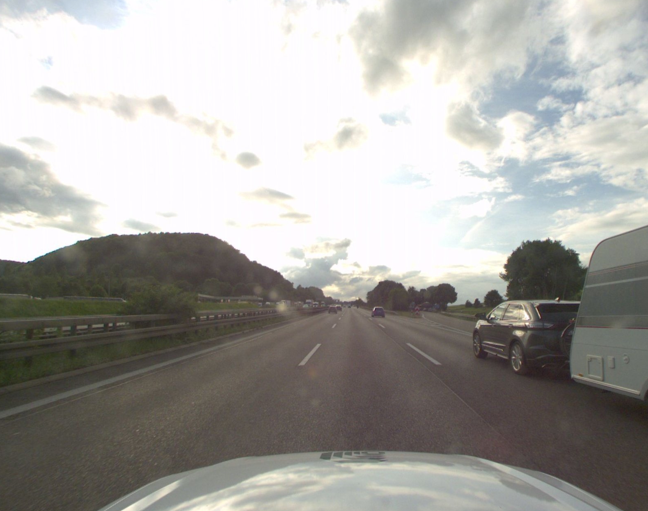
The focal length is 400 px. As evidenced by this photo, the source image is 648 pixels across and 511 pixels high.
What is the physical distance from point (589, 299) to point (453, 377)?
9.76 feet

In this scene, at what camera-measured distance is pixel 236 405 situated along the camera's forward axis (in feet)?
20.2

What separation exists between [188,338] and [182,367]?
615 cm

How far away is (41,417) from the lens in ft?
18.6

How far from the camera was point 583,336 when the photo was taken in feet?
21.2

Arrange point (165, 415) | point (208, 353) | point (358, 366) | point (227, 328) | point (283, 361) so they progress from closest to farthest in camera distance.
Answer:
point (165, 415) → point (358, 366) → point (283, 361) → point (208, 353) → point (227, 328)

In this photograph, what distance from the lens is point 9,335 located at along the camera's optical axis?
7.75m

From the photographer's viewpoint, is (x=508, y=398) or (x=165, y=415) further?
(x=508, y=398)

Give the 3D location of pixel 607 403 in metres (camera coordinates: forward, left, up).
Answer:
(5.60, -4.31, -2.22)

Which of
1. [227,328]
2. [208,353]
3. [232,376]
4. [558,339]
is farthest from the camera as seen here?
[227,328]

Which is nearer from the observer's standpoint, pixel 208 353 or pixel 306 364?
pixel 306 364

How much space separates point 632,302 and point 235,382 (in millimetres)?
6736

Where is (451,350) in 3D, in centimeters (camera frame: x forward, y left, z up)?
(1297, -432, -317)

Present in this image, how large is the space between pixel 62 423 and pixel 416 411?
4848 mm

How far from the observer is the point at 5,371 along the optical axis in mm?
8113

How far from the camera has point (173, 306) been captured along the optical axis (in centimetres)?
1545

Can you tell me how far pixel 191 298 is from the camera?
16407 millimetres

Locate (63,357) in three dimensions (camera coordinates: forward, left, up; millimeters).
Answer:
(10185, 6526, -2561)

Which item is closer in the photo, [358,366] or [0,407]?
[0,407]

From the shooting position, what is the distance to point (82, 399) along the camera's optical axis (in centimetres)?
677

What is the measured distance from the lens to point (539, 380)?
7258 mm

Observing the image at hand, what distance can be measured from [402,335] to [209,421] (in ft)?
51.3

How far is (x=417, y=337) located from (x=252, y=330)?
35.0 feet
